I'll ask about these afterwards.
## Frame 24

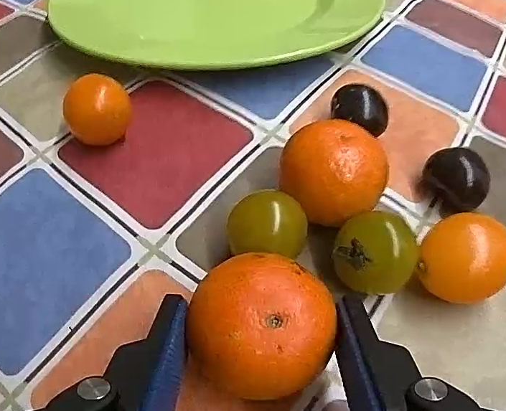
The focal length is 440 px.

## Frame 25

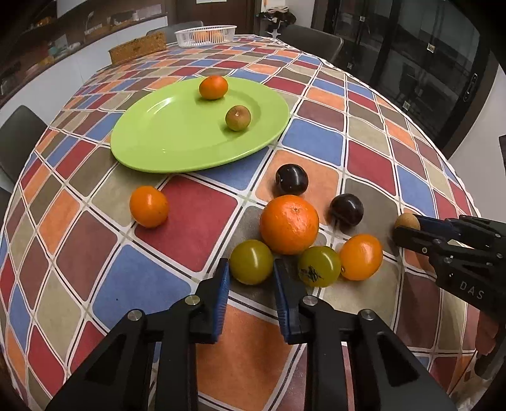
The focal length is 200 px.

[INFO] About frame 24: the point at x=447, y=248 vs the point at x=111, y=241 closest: the point at x=447, y=248
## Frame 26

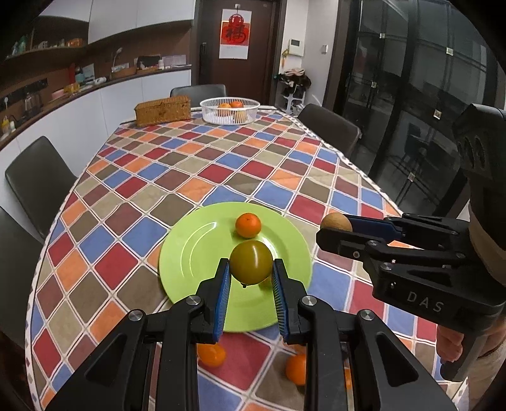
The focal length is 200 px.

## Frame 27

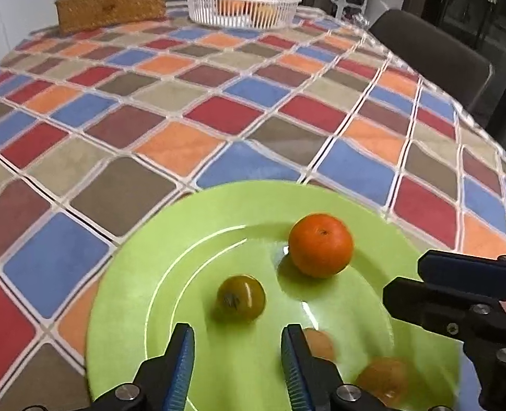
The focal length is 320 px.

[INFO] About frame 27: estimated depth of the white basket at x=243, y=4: 56.7 cm
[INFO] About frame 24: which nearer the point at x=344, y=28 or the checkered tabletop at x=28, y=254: the checkered tabletop at x=28, y=254
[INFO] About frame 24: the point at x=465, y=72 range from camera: 24.0 cm
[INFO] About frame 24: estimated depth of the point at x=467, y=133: 20.4 cm
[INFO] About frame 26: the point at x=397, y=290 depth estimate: 6.5 cm
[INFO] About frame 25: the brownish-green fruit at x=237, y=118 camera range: 18.0 cm
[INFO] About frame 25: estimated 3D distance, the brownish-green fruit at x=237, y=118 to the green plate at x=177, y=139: 7.0 cm
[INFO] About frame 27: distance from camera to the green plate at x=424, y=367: 15.3 cm
